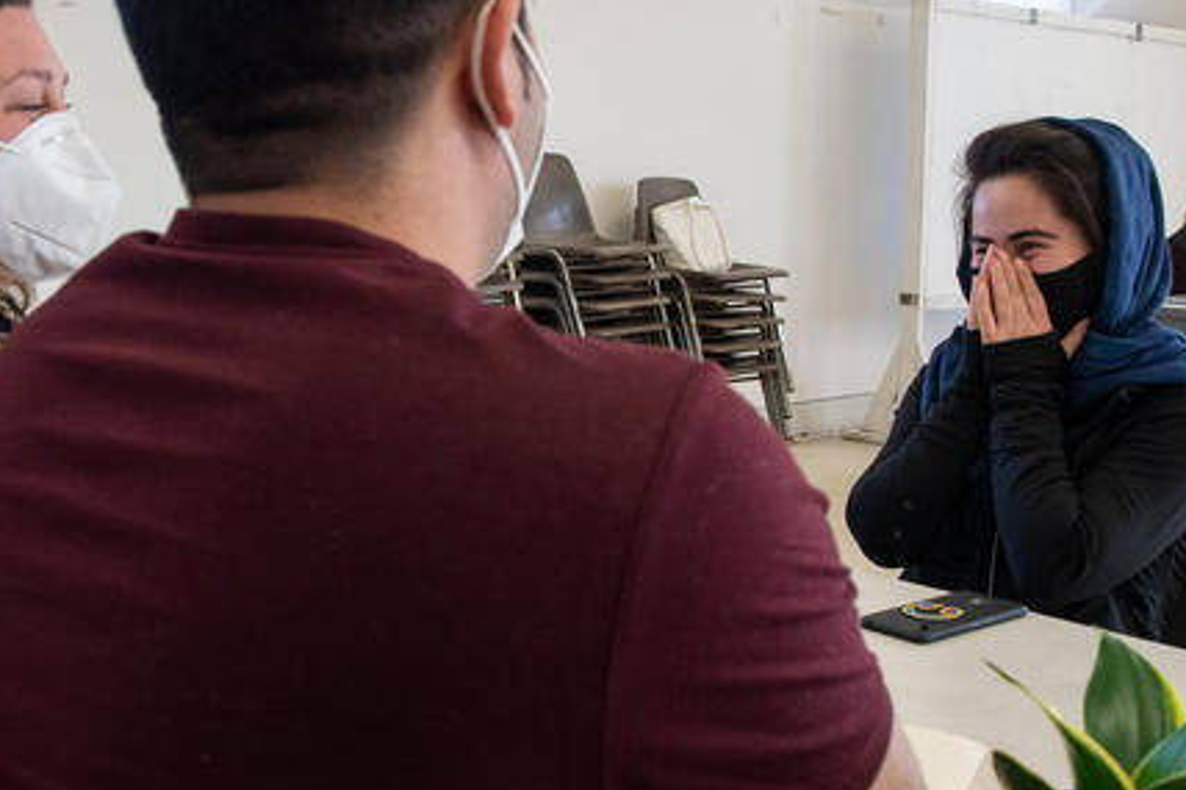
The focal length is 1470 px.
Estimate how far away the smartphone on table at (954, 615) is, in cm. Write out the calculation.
Endpoints: (862, 625), (1027, 610)
True size ≈ 17.0 cm
Apparent size = √((1027 - 862)² + (625 - 610)²) = 166 px
Distance from the camera = focal length · true size / apparent size = 1470 · 17.0 / 166 = 150.5 cm
